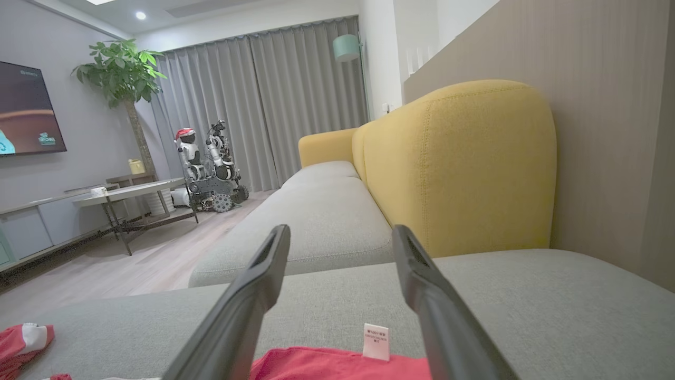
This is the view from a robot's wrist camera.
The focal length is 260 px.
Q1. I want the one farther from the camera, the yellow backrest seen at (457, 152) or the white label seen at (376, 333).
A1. yellow backrest

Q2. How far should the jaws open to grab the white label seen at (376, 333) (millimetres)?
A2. 25

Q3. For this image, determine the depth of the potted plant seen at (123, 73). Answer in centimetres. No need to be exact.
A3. 268

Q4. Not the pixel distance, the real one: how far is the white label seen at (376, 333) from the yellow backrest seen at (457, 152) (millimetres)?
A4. 406

